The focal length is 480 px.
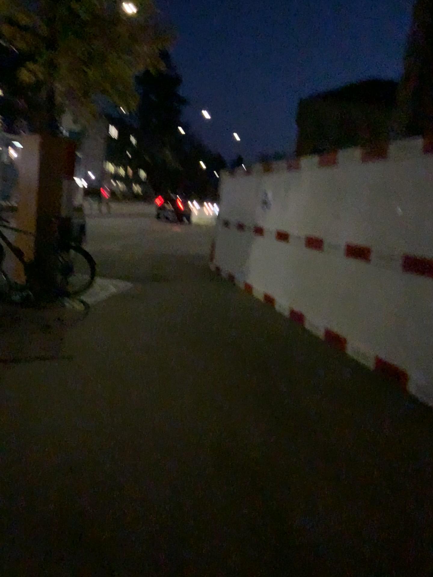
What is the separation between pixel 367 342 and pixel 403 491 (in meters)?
2.26

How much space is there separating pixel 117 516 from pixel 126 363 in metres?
1.99

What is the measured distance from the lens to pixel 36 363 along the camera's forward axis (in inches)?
149

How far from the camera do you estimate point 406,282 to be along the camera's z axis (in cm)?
418

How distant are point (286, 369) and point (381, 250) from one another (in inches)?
57.2

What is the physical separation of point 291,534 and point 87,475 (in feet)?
3.28

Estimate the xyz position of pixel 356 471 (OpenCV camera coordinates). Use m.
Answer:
(0.79, 1.06, 2.69)

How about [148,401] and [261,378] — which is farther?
[261,378]

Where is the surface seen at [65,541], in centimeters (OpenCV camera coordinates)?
(-59, 102, 189)

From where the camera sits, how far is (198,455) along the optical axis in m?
2.66

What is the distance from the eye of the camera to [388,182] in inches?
176

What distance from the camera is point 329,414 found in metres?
3.44

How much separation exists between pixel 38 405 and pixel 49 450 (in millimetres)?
573

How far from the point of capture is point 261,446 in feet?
9.39

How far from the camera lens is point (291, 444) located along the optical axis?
294cm

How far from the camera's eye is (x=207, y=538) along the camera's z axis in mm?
2021

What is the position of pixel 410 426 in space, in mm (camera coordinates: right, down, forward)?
(1380, 1020, 3404)

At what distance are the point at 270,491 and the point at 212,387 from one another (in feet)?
4.43

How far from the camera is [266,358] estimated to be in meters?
4.60
